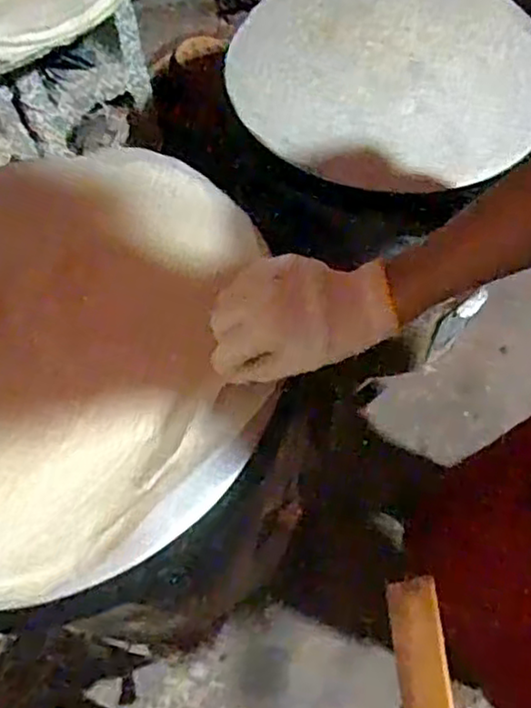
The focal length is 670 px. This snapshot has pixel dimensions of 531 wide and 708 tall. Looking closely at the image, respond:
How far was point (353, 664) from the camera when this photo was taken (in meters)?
1.233

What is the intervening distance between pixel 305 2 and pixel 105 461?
1.856 feet

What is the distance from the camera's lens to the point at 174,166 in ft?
2.064

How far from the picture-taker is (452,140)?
65.9cm

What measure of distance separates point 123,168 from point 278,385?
0.856ft

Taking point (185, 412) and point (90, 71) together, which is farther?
point (90, 71)

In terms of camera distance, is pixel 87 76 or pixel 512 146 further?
pixel 87 76

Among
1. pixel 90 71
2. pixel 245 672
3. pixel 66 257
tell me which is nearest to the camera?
pixel 66 257

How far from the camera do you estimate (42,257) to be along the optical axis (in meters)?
0.622

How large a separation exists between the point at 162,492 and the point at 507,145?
466 millimetres

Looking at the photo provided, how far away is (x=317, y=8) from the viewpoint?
0.738 metres

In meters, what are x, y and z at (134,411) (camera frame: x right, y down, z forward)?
(-0.091, 0.035, 0.531)

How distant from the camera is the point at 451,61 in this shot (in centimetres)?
70.2

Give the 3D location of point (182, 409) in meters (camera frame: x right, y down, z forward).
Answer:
(-0.056, 0.035, 0.528)

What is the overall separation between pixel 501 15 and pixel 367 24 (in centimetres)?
18.2

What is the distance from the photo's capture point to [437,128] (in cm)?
66.8

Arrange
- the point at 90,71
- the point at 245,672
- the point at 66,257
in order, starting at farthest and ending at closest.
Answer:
the point at 245,672, the point at 90,71, the point at 66,257

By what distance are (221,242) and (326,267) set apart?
132 millimetres

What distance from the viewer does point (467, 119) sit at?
67.1 cm

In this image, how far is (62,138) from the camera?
1005 millimetres

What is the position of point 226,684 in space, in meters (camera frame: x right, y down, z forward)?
(-0.044, 0.508, 1.207)

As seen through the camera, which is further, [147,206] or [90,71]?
[90,71]

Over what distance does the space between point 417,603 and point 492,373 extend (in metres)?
1.166
